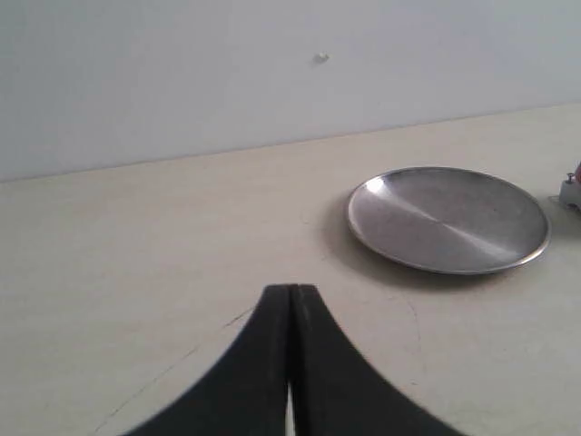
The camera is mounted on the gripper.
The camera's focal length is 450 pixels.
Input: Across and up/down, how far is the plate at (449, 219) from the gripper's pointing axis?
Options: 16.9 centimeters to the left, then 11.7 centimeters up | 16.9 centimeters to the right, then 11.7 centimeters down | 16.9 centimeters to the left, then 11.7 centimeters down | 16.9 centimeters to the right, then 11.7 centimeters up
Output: 16.9 centimeters to the right, then 11.7 centimeters down
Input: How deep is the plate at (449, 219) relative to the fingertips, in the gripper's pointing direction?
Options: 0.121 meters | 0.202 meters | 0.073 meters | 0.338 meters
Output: 0.338 meters
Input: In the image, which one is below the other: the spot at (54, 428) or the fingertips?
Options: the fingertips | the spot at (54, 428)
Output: the spot at (54, 428)
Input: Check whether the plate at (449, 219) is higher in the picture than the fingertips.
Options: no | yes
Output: yes
